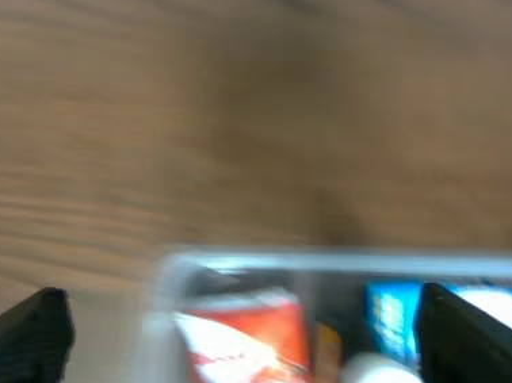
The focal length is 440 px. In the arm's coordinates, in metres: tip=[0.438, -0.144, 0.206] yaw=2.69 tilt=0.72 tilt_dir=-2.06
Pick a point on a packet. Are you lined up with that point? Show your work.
Packet: at (243, 328)
Going straight down, the gripper lands at: (219, 282)
Offset right in the picture ≈ 0.014 m
Offset up in the picture ≈ -0.024 m
Picture right, in the arm's axes = (cos(yaw), sin(yaw)) = (cos(2.69), sin(2.69)) = (-0.900, 0.436)
Picture up, in the arm's axes = (-sin(yaw), cos(yaw)) = (-0.436, -0.900)
Move = offset right × picture right + offset up × picture up = 0.014 × (-0.900, 0.436) + (-0.024) × (-0.436, -0.900) = (-0.002, 0.028) m
Target = tip + move = (0.438, -0.144) + (-0.002, 0.028) = (0.436, -0.116) m
Length of the move = √((-0.002)² + 0.028²) = 0.028 m
Lined up (within 0.02 m)? 0.028 ≥ 0.02, so no
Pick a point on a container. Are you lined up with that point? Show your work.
Container: at (327, 275)
Going straight down, the gripper lands at: (219, 282)
Offset right in the picture ≈ 0.075 m
Offset up in the picture ≈ 0.005 m
Picture right, in the arm's axes = (cos(yaw), sin(yaw)) = (cos(2.69), sin(2.69)) = (-0.900, 0.436)
Picture up, in the arm's axes = (-sin(yaw), cos(yaw)) = (-0.436, -0.900)
Move = offset right × picture right + offset up × picture up = 0.075 × (-0.900, 0.436) + 0.005 × (-0.436, -0.900) = (-0.070, 0.028) m
Target = tip + move = (0.438, -0.144) + (-0.070, 0.028) = (0.368, -0.116) m
Length of the move = √((-0.070)² + 0.028²) = 0.075 m
Lined up (within 0.02 m)? 0.075 ≥ 0.02, so no
